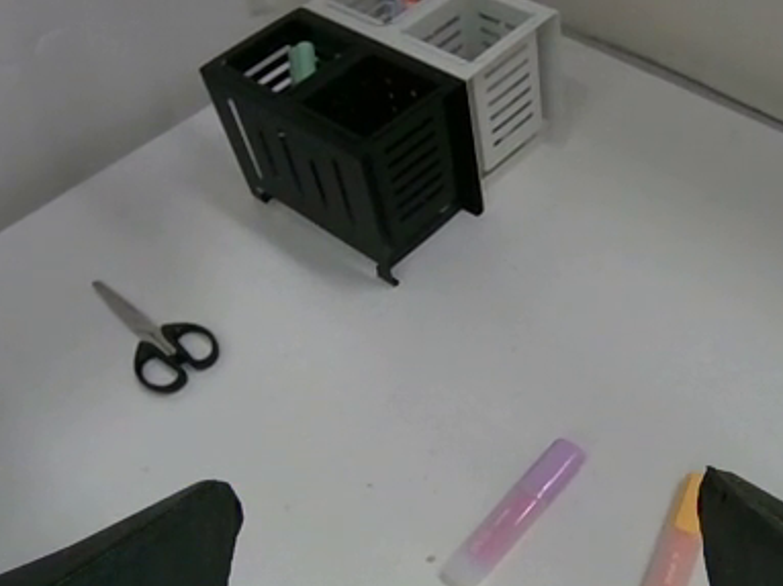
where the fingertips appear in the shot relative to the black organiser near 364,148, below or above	below
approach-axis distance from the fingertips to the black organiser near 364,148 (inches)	15.6
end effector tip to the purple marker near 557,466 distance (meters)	0.386
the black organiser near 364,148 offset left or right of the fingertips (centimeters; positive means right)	-8.1
